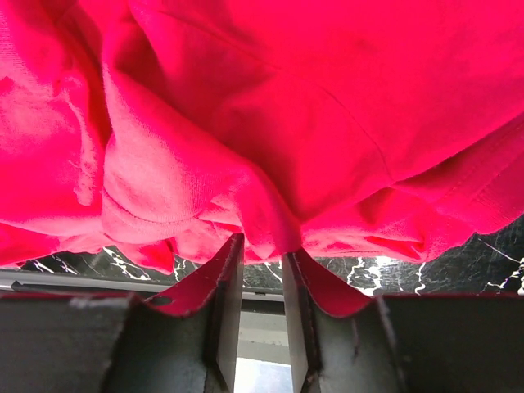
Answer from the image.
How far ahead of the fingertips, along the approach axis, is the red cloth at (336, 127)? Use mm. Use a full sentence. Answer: Along the tool axis, the red cloth at (336, 127) sits beyond the tool tip by 17 mm.
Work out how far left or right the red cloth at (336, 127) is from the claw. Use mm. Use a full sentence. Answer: Seen from the wrist camera, the red cloth at (336, 127) is offset from the fingertips by 29 mm right.
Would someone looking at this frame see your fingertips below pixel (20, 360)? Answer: No.
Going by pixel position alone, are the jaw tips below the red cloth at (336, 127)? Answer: Yes.
